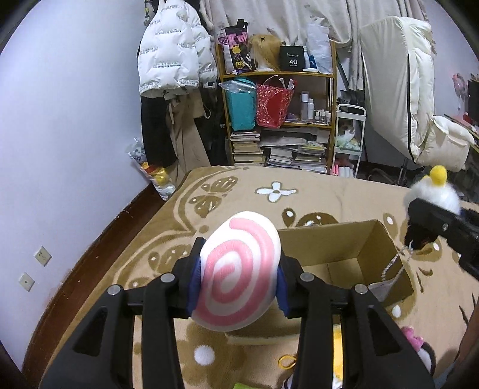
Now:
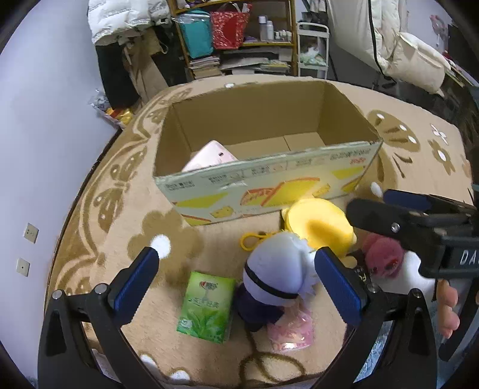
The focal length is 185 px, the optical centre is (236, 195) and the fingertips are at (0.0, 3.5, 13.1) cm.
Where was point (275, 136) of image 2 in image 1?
[319, 263]
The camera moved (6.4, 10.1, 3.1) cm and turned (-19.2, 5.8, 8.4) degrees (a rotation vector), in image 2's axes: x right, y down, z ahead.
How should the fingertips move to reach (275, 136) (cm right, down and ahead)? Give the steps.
In image 1: (319, 263)
Lens distortion: too large to triangulate
Depth ≈ 31.3 cm
Right of the camera ≈ 6.8 cm
Down from the camera ≈ -10.4 cm
Offset = (right, down, depth) - fingertips = (6.8, -10.4, 31.3) - (0.0, 3.5, 13.1) = (6.8, -13.9, 18.2) cm
Between the fingers? no
